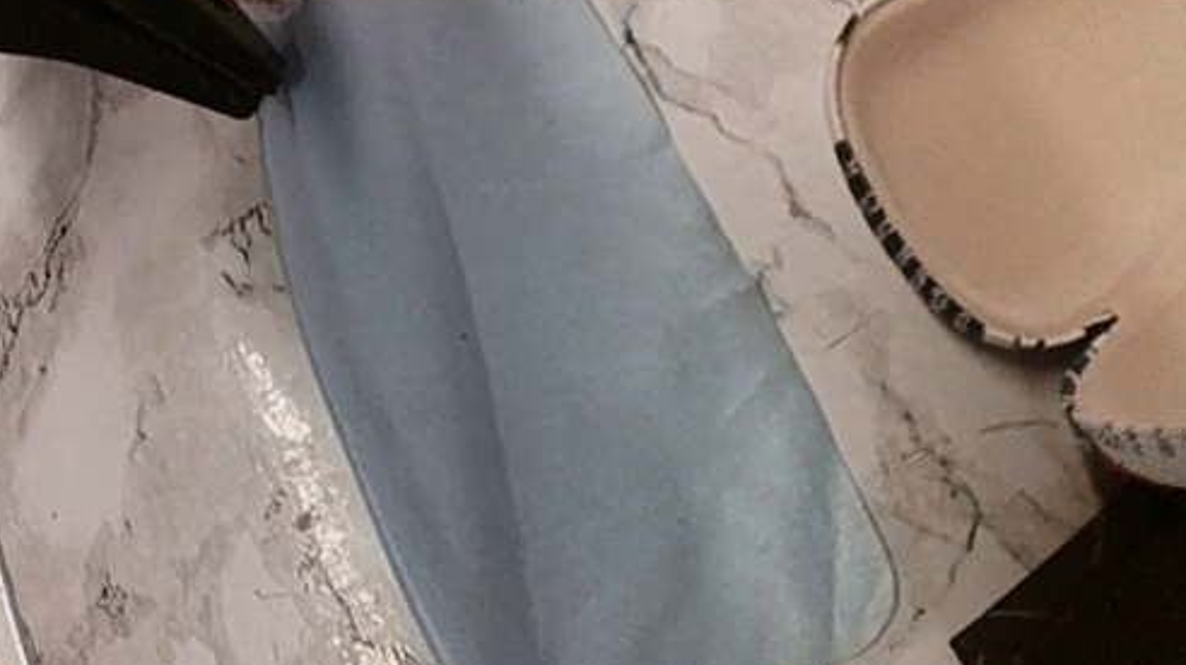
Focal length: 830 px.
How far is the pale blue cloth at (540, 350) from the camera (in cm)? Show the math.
Actual span: about 6.8 cm
Endpoints: (348, 449), (732, 253)
Apparent span = sqrt((732 - 348)^2 + (449 - 253)^2) = 431 px
Distance from the camera = focal length * actual span / apparent span = 830 * 6.8 / 431 = 13.1 cm
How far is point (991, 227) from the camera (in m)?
0.108
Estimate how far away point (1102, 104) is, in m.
0.119
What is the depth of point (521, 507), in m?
0.124
